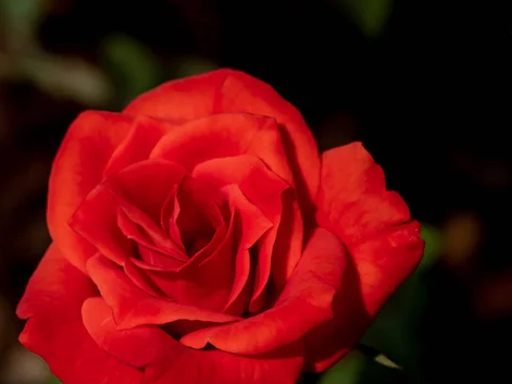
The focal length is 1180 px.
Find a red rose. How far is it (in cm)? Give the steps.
Location: (210, 249)
Opposite edges: (21, 301), (402, 200)
Apparent size = sqrt((402 - 21)^2 + (301 - 200)^2) = 394 px
Real size: about 8.3 cm
Distance = focal length * real size / apparent size = 1180 * 8.3 / 394 = 24.9 cm
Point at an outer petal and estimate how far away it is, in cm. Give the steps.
Location: (366, 247)
Opposite edges: (332, 364), (369, 153)
Apparent size = sqrt((369 - 332)^2 + (364 - 153)^2) = 214 px
Real size: about 4.4 cm
Distance = focal length * real size / apparent size = 1180 * 4.4 / 214 = 24.3 cm
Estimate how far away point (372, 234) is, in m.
0.246
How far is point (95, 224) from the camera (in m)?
0.248
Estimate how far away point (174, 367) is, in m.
0.236
